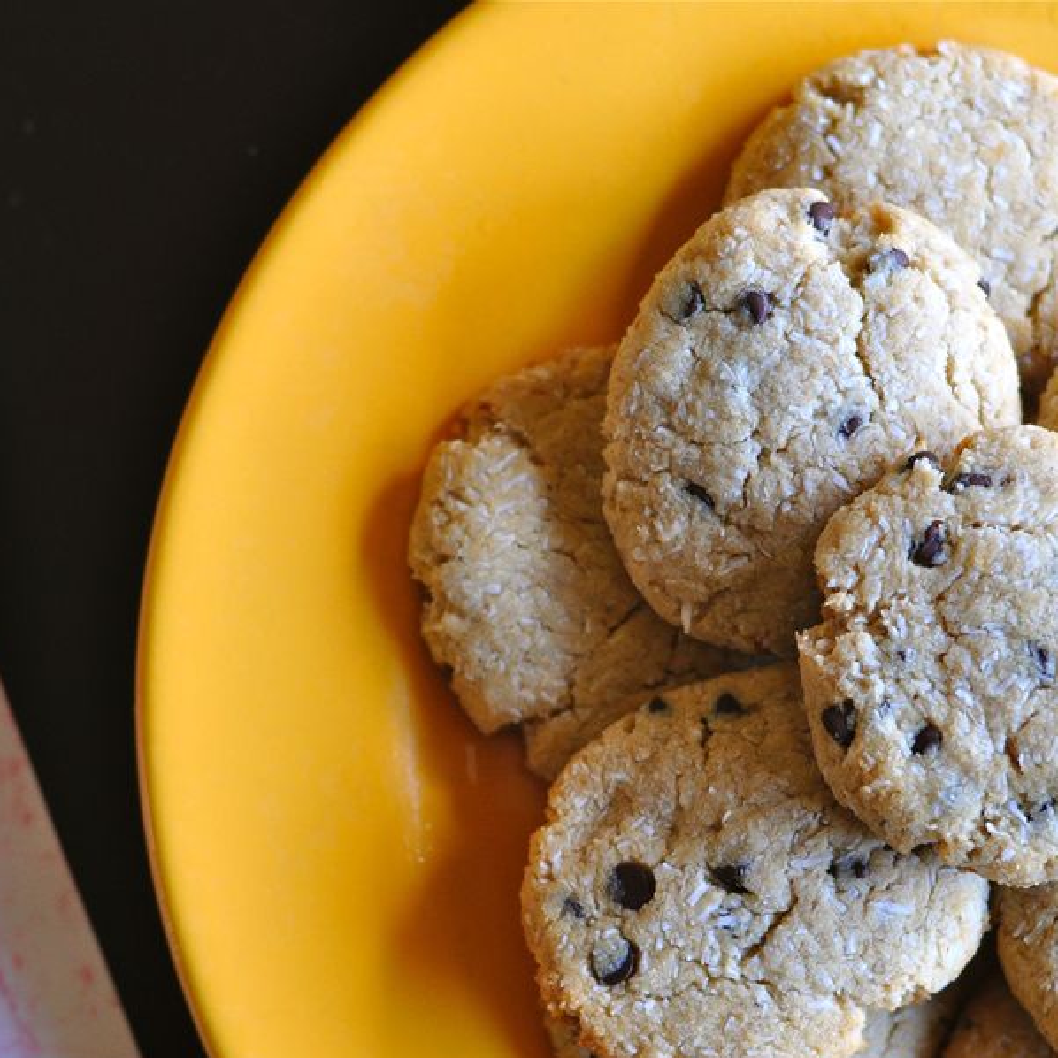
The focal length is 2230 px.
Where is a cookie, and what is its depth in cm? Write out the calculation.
Pixel: (728, 899)
Opposite edges: (549, 795), (906, 1004)
Apparent size = sqrt((906 - 549)**2 + (1004 - 795)**2) = 414 px
Physical size ~ 5.6 cm
Distance = focal length * physical size / apparent size = 2230 * 5.6 / 414 = 30.2 cm
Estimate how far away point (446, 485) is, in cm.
32.1
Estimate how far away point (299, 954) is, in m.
0.322
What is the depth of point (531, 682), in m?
0.320
